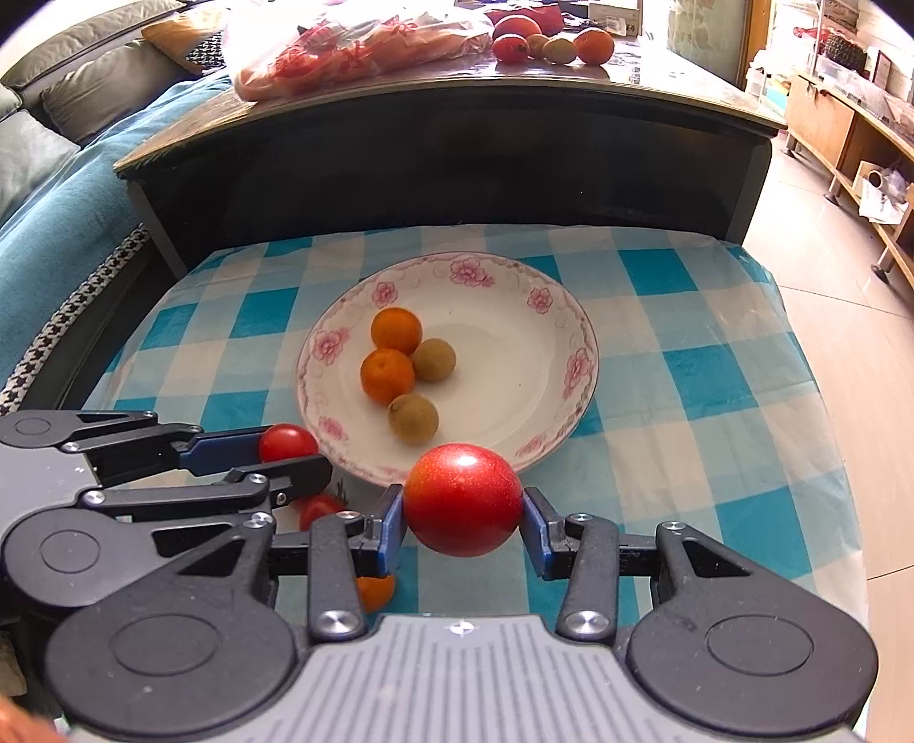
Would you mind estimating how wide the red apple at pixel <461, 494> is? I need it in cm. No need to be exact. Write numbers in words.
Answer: Four centimetres
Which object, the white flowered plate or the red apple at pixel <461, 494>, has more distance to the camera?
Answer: The white flowered plate
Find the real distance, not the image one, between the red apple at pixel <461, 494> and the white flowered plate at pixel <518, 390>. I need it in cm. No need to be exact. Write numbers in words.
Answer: Fifteen centimetres
